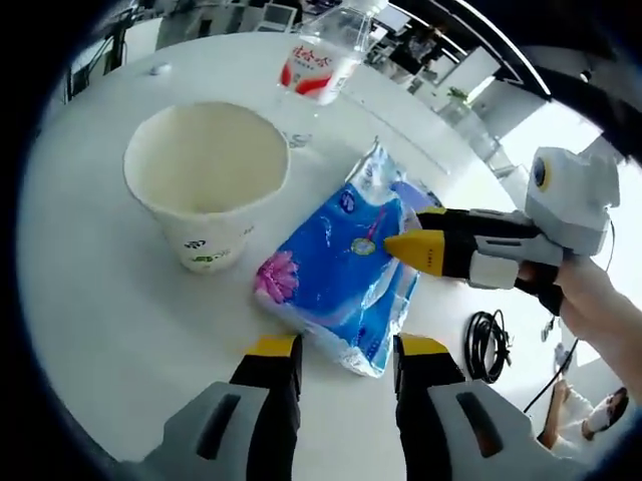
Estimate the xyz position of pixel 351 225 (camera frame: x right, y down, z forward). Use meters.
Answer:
(0.007, -0.016, 0.160)

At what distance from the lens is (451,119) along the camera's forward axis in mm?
1563

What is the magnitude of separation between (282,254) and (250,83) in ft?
0.912

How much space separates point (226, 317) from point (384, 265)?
0.352 ft

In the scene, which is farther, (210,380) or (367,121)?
(367,121)

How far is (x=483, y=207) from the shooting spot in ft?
1.450

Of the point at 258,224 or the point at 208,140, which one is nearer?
the point at 208,140

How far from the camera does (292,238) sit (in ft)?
0.464

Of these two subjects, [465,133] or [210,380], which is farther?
[465,133]

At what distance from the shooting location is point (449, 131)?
703 mm

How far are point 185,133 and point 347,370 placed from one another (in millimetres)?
172

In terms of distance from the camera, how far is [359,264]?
140 millimetres

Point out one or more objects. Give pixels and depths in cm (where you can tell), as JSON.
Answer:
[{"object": "white table", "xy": [91, 301]}, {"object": "blue tissue pack", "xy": [336, 267], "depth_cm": 13.8}]

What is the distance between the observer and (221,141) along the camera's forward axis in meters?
0.084

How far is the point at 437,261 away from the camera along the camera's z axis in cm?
12.9

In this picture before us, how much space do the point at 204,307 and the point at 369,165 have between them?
20.2 centimetres

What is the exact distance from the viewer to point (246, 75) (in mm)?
229

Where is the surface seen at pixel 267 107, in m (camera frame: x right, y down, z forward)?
(-0.093, -0.174, 0.212)
